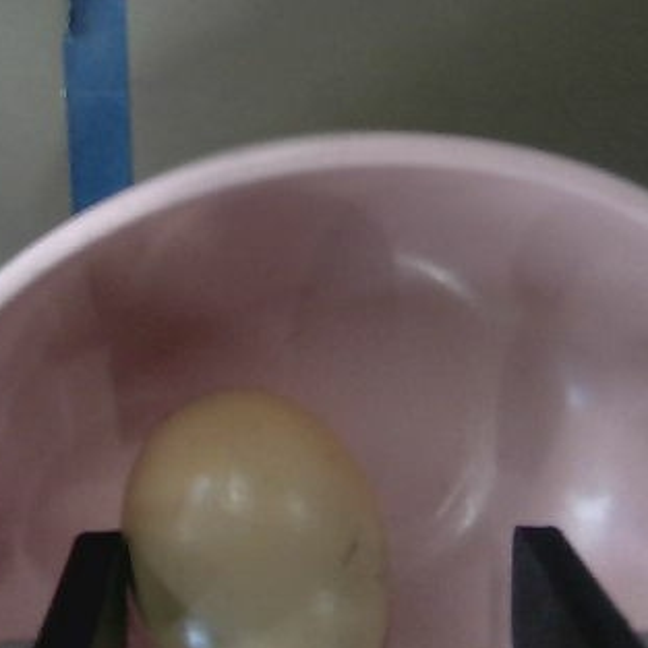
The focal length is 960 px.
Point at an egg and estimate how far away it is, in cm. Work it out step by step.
Location: (255, 531)
Endpoints: (131, 558), (386, 558)
Apparent span = 386 - 131 = 255 px
Real span: about 4.0 cm
Depth = focal length * real span / apparent span = 960 * 4.0 / 255 = 15.1 cm
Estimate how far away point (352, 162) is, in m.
0.103
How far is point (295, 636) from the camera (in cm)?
14.7
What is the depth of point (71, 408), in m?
0.160
